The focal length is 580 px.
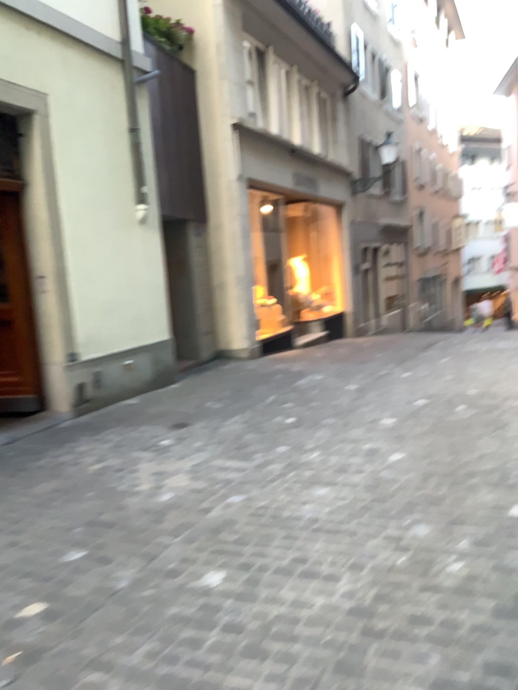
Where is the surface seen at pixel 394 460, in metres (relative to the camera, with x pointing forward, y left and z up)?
(3.91, -0.92, -0.84)

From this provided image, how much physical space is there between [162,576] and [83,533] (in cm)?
68

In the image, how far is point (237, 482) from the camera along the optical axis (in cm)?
370

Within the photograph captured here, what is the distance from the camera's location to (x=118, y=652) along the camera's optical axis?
2.09 m

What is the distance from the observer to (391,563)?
2.53 meters

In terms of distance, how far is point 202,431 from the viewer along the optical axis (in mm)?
4961

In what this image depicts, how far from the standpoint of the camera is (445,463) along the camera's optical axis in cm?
377

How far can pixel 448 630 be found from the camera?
2045mm

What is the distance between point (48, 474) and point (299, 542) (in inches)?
78.1

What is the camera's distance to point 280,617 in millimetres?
2203

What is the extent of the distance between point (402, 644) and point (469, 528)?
0.99m

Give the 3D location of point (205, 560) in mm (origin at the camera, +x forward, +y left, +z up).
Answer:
(2699, 246, -1043)

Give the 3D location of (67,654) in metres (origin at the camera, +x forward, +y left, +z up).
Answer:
(2.10, 0.69, -1.15)

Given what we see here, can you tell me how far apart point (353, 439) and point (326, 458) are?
50 cm

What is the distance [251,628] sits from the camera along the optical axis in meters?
2.16

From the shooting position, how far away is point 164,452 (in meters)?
4.38
